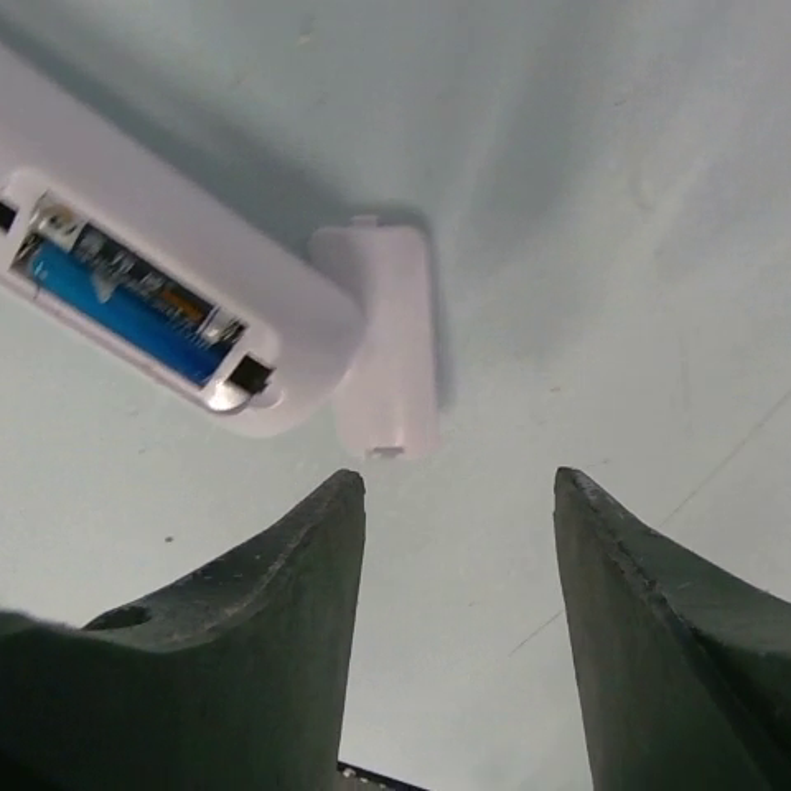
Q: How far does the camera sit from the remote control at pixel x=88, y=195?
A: 14 centimeters.
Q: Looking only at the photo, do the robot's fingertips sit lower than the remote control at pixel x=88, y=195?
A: Yes.
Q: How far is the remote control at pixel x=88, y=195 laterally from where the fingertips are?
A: 7 centimeters to the left.
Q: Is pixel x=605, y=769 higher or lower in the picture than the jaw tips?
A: Lower.
